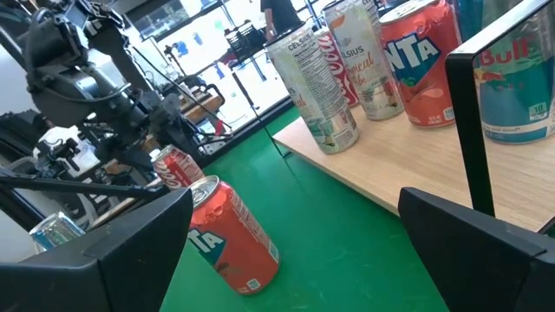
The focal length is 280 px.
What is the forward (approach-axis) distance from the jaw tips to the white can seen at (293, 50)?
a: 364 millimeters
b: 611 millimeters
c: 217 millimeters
c
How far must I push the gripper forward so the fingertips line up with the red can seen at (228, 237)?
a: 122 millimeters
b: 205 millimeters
a
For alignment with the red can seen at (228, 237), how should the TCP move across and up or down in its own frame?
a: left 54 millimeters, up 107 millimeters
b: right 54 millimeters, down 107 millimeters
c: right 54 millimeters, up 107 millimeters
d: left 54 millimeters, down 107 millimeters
d
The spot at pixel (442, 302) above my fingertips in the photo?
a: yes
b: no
b
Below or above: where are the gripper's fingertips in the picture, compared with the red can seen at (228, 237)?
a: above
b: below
a
